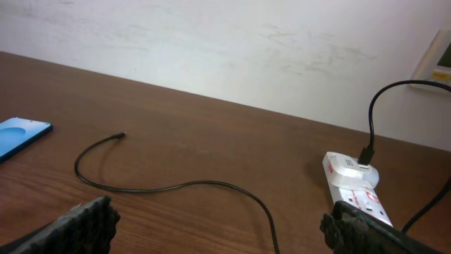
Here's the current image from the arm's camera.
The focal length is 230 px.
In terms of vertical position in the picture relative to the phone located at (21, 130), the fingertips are further down.
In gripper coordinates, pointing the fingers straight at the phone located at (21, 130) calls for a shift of 332 mm left and 89 mm down.
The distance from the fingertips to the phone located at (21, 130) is 431 mm.
